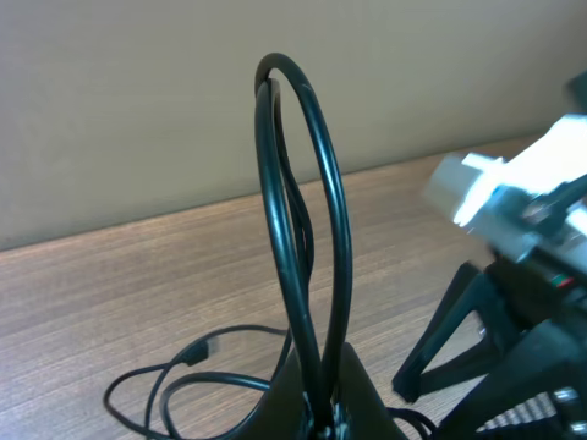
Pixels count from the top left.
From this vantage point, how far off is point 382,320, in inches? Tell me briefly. From the viewpoint of this photo, point 382,320 is 18.6 inches away.
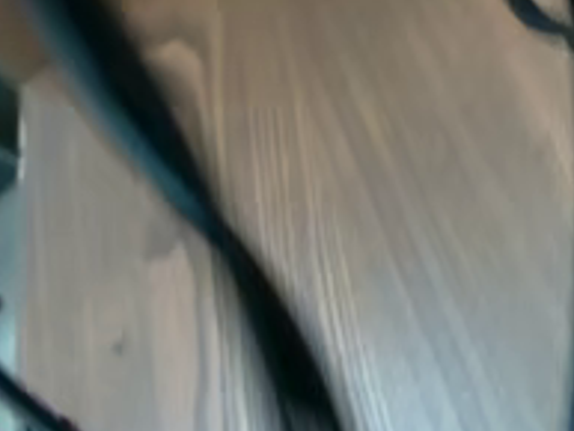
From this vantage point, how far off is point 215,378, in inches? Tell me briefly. From the viewpoint of this photo, point 215,378 is 21.4 inches away.
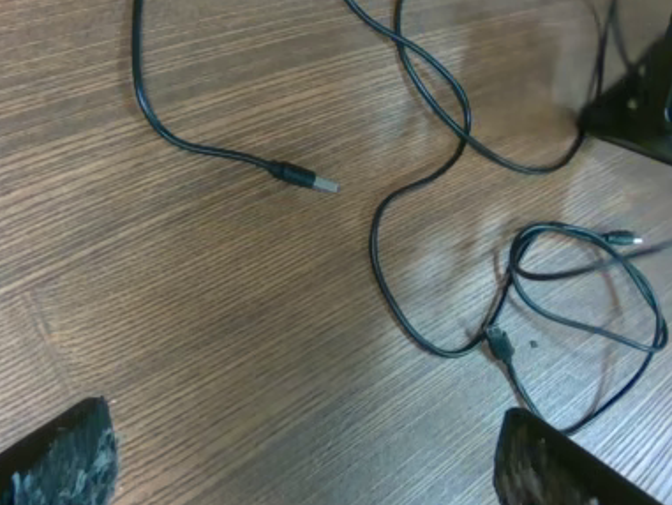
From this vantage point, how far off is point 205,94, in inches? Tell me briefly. From the viewpoint of this photo, point 205,94 is 9.9 inches away.
